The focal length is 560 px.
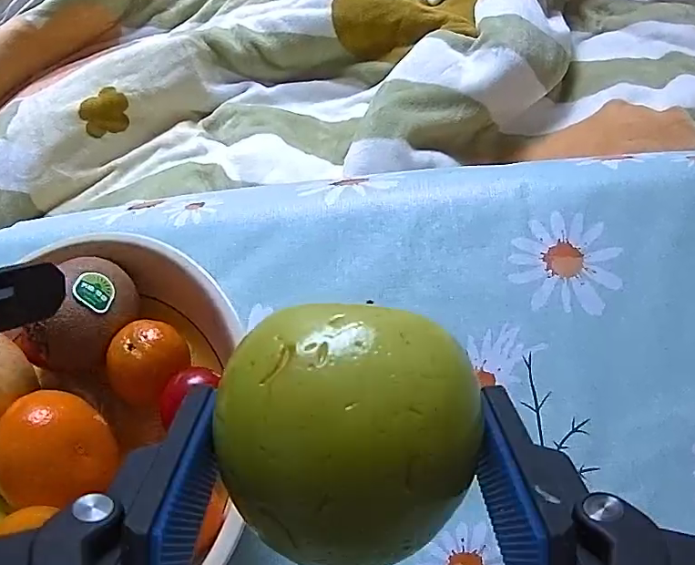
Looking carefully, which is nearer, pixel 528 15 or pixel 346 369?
pixel 346 369

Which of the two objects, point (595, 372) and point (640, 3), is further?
point (640, 3)

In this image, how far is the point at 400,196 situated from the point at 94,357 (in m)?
0.166

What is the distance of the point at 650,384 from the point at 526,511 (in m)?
0.161

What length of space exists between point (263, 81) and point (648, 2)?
1.724 ft

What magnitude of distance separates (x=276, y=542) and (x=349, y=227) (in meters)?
0.192

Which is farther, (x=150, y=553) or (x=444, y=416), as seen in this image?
(x=444, y=416)

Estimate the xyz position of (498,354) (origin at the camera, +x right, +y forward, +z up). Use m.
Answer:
(0.064, 0.230, -0.031)

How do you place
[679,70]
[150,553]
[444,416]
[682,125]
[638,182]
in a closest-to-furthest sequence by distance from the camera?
1. [150,553]
2. [444,416]
3. [638,182]
4. [682,125]
5. [679,70]

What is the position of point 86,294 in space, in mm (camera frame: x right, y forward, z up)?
(-112, 222, -6)

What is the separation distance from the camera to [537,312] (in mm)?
235

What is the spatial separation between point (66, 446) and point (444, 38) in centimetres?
48.2

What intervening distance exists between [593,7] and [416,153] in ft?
1.347

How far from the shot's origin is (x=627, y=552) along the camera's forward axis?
67mm

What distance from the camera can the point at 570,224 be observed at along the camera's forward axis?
0.830ft

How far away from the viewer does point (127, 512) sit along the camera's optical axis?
0.079m

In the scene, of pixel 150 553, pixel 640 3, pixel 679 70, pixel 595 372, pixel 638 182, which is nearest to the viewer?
pixel 150 553

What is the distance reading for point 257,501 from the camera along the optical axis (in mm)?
98

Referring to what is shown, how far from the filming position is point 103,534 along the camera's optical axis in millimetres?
73

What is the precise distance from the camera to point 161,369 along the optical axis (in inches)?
8.78

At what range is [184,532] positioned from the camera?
0.085 meters

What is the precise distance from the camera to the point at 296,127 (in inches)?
22.28

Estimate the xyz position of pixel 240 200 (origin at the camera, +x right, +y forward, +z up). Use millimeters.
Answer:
(-60, 309, 46)
